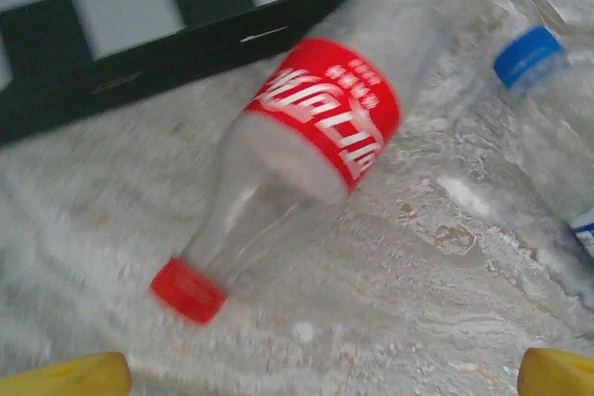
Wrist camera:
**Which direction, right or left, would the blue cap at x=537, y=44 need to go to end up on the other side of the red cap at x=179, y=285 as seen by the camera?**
left

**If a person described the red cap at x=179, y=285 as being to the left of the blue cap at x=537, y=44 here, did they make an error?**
no

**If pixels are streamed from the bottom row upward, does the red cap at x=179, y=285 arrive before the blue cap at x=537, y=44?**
yes

